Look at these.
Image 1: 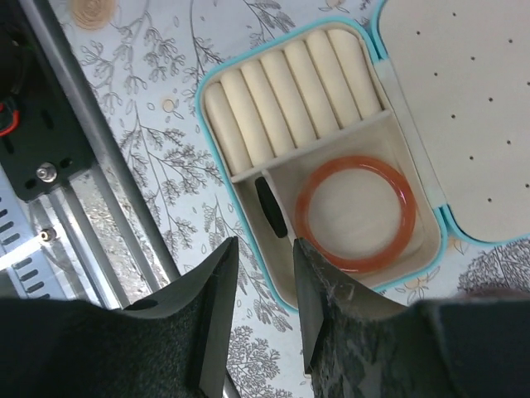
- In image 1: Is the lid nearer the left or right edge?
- right
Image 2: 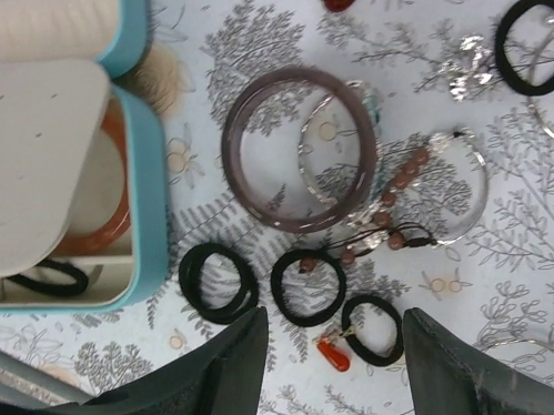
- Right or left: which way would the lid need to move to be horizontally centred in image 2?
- right
